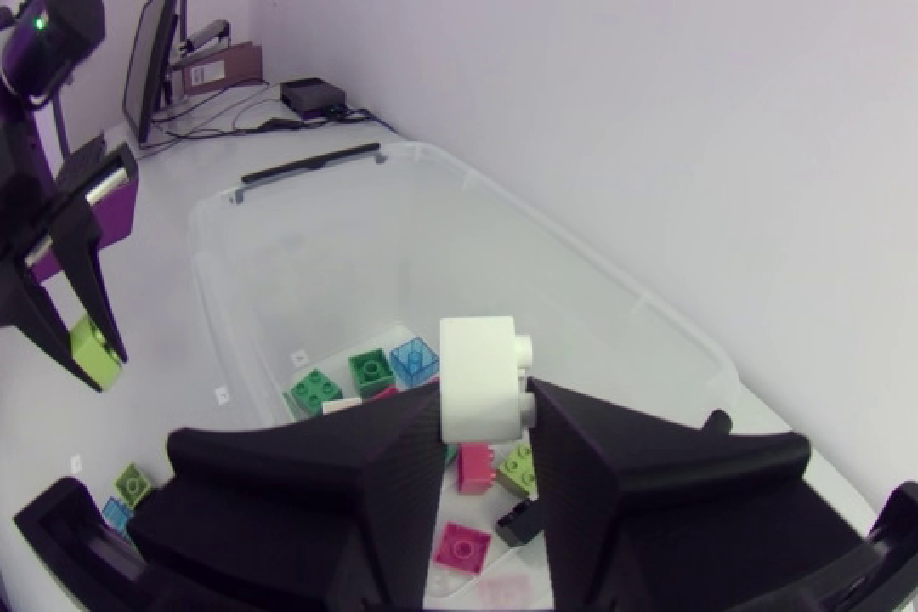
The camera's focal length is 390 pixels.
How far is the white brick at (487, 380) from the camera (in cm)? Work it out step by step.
Physical span ≈ 3.4 cm
Endpoints: (485, 316), (489, 443)
Span in the image = √((489 − 485)² + (443 − 316)²) = 127 px
Distance = focal length × physical span / span in the image = 390 × 3.4 / 127 = 10.4 cm
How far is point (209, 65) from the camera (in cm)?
134.1
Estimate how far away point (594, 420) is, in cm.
6.4
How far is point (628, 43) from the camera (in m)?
0.376
